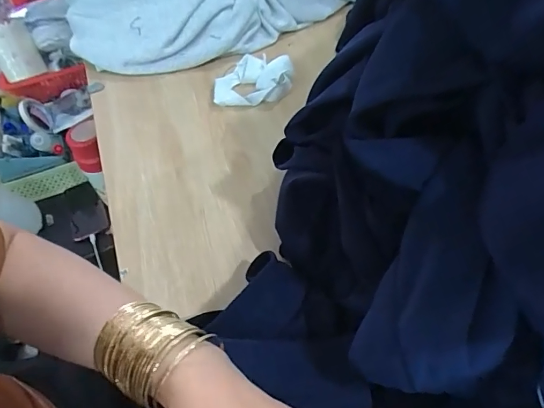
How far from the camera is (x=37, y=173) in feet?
3.138

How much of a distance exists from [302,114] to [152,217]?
0.853ft

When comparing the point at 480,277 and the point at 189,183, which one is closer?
the point at 480,277

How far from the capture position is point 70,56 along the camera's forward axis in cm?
107.7

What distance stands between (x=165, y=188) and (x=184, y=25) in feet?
0.885

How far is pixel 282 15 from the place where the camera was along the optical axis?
0.683 m

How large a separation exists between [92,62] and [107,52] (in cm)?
3.8

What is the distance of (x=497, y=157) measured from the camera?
0.215 m

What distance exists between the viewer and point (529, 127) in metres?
0.199

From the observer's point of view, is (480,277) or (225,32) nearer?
(480,277)

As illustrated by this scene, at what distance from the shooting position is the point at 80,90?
3.535 ft

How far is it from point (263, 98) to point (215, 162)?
0.422ft

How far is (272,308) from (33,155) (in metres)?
0.841

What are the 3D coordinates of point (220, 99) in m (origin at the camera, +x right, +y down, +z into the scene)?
(-0.073, -0.150, 0.600)

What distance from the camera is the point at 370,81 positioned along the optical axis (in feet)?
0.905

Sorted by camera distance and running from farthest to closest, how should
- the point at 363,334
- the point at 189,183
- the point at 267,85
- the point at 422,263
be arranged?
1. the point at 267,85
2. the point at 189,183
3. the point at 363,334
4. the point at 422,263

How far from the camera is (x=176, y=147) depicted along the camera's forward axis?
1.855ft

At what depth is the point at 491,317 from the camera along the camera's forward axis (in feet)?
0.712

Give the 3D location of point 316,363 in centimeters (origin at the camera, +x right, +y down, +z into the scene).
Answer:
(3.3, 11.9, 31.3)

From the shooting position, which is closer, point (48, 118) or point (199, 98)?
point (199, 98)

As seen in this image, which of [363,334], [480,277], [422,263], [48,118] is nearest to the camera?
[480,277]

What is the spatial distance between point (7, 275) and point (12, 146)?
0.767 m

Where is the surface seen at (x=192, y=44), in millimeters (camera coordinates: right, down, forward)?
(-121, -244, 641)
